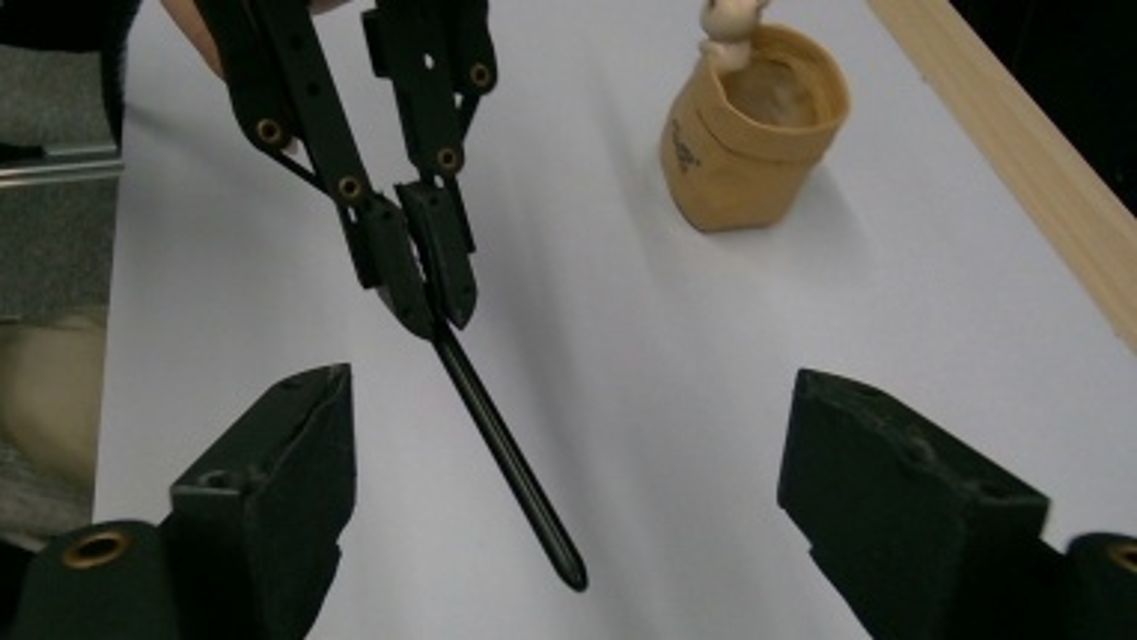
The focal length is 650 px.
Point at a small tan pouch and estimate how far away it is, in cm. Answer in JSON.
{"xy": [784, 102], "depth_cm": 34.0}
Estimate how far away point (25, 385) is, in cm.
38.9
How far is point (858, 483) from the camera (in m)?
0.082
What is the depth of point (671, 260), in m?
0.345
